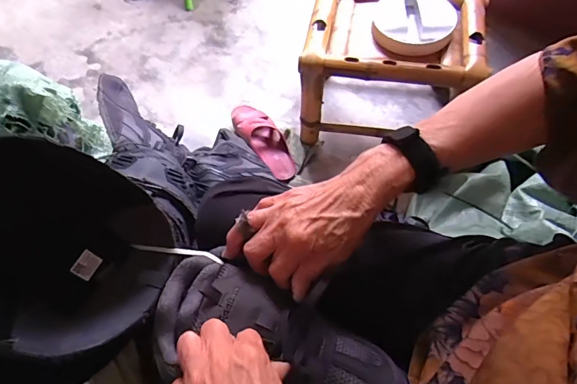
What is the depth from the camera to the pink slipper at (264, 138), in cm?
100.1
